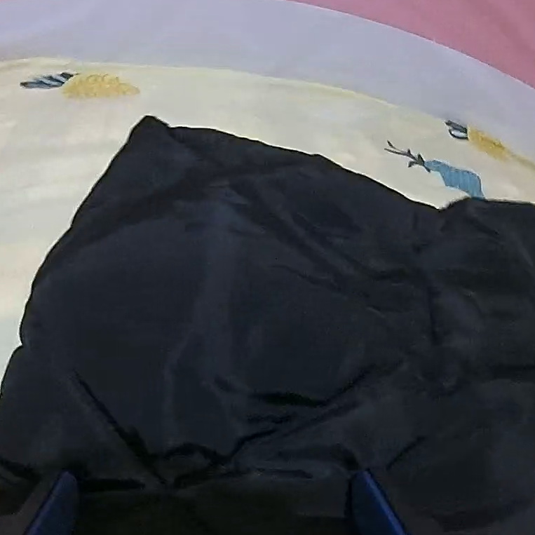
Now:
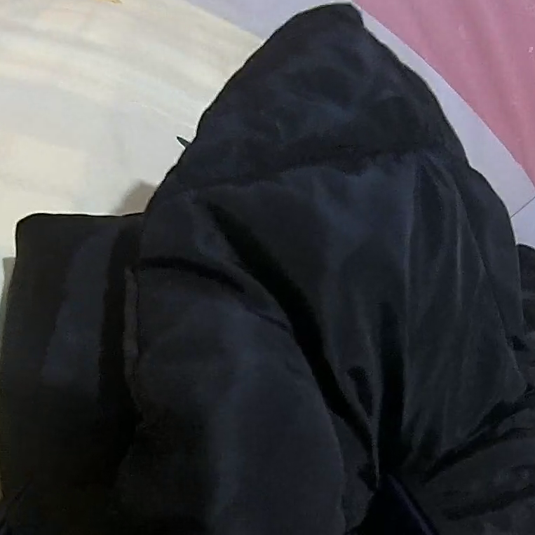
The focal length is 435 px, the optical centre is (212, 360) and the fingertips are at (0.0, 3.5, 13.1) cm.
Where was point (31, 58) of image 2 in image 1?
[65, 175]
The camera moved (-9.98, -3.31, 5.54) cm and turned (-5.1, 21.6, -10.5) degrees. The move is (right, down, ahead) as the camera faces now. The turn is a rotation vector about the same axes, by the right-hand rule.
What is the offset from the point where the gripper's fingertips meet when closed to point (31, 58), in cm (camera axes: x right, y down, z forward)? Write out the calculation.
In image 1: (65, 175)
Lens distortion: too large to triangulate
Depth ≈ 20.7 cm
Right of the camera ≈ -11.4 cm
Down from the camera ≈ -19.0 cm
From the fingertips = (right, down, depth) − fingertips = (-11.4, -19.0, 20.7) − (0.0, 3.5, 13.1) = (-11.4, -22.5, 7.6) cm
Between the fingers? no
